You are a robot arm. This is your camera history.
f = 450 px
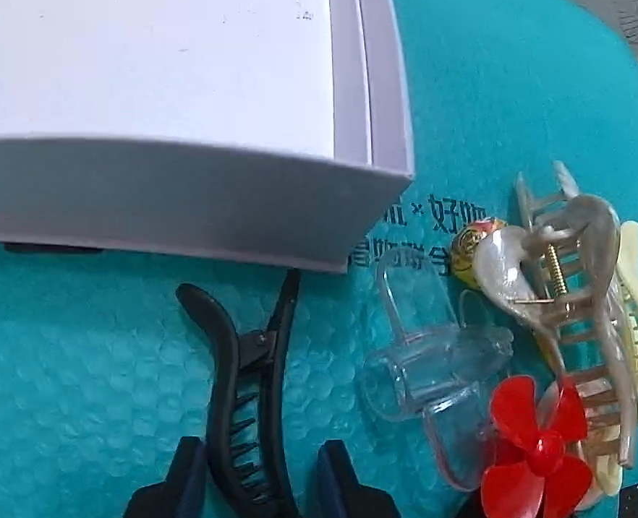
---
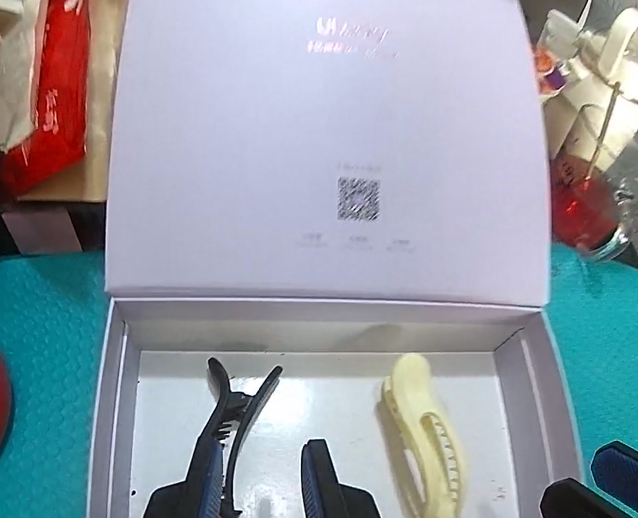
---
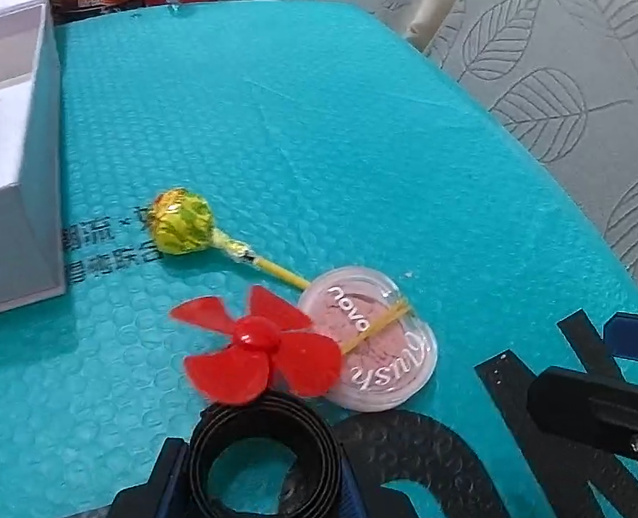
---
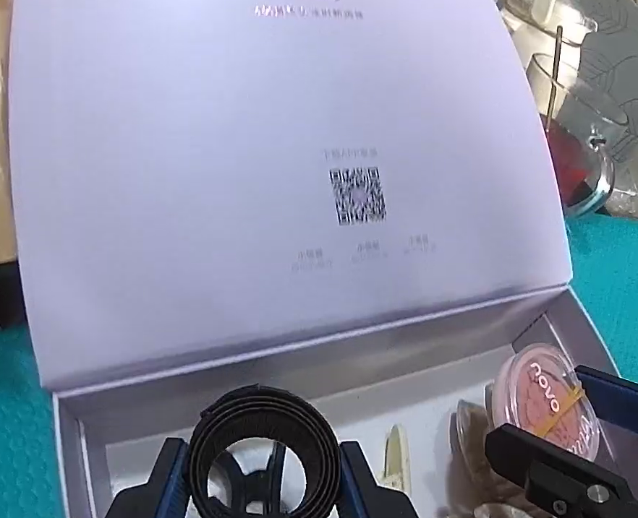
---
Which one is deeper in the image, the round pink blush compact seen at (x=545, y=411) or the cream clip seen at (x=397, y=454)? The cream clip is farther.
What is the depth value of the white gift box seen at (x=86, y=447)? Somewhere near 122 mm.
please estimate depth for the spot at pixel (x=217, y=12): Somewhere near 142 mm.
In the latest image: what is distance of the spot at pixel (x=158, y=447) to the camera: Around 155 mm.
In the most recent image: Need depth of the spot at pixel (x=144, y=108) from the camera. Depth: 129 mm.
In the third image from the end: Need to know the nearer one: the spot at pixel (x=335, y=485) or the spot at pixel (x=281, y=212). The spot at pixel (x=335, y=485) is nearer.
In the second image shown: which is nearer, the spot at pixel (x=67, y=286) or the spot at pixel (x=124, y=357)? The spot at pixel (x=124, y=357), it seems.
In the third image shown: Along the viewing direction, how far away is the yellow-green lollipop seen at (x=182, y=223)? 162 mm from the camera.
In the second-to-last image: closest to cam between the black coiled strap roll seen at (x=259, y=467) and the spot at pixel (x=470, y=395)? That would be the black coiled strap roll seen at (x=259, y=467).
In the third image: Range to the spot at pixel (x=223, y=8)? I'd estimate 348 mm.
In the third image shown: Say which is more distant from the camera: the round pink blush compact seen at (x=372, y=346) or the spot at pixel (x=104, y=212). My answer is the spot at pixel (x=104, y=212).
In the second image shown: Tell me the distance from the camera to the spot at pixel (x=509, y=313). Somewhere near 217 mm.
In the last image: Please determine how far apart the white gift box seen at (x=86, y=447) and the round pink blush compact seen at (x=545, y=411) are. ~162 mm
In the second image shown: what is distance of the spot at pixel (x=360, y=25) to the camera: 204 mm or so.
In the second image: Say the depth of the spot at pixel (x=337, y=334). About 220 mm from the camera.
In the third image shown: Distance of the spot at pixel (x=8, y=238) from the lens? 124 mm.
